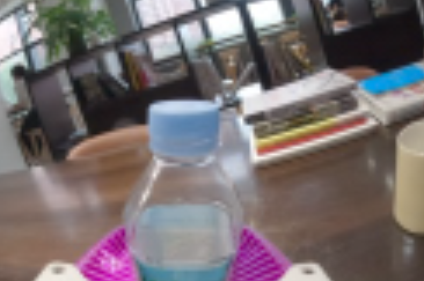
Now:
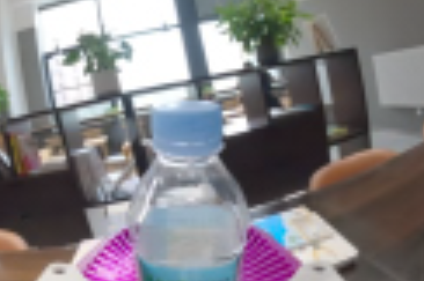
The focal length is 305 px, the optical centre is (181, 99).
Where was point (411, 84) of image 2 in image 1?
out of view
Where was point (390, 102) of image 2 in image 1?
out of view
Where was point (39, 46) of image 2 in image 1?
out of view
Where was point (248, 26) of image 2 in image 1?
out of view
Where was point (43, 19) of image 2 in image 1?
out of view
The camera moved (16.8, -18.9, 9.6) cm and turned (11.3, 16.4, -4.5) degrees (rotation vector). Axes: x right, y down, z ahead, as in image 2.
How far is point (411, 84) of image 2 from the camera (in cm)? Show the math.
Match in image 1: out of view, so can't triangulate
Depth: about 283.9 cm
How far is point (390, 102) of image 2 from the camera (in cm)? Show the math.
Match in image 1: out of view, so can't triangulate
Depth: about 327.1 cm
